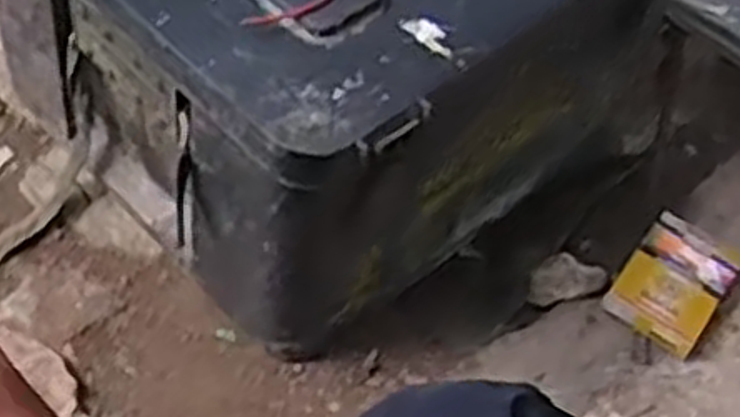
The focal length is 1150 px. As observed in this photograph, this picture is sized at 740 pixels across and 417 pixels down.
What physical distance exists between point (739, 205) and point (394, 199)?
35.5 cm

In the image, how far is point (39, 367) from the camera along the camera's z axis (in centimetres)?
74.4

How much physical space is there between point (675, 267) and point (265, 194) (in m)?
0.342

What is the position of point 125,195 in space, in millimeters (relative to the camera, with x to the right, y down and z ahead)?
(-183, -10, 853)

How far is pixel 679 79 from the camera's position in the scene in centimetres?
101.1

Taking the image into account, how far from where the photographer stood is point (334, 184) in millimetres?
637

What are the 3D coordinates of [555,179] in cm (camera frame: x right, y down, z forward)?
(14.5, -2.2, 92.3)

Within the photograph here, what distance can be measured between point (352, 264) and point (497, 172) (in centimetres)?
14.7

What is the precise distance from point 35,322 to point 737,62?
2.006 feet

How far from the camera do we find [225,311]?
0.811 meters

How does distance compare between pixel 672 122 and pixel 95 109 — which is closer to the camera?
pixel 95 109

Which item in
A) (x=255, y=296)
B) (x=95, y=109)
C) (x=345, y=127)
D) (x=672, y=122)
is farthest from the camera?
(x=672, y=122)

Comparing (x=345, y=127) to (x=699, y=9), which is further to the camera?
(x=699, y=9)

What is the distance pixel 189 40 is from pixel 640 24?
0.475 m

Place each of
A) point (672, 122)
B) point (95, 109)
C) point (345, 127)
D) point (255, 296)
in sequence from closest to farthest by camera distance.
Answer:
1. point (345, 127)
2. point (255, 296)
3. point (95, 109)
4. point (672, 122)

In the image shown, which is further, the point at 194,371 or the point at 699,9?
the point at 699,9

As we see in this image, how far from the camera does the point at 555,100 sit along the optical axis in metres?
0.815

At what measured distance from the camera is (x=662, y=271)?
845 millimetres

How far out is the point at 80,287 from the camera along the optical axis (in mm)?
812

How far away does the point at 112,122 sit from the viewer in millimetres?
841

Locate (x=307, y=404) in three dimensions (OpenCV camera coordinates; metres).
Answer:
(-0.043, 0.134, 0.780)

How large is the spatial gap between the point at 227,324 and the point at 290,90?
22.8 cm

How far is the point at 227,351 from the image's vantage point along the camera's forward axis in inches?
31.54
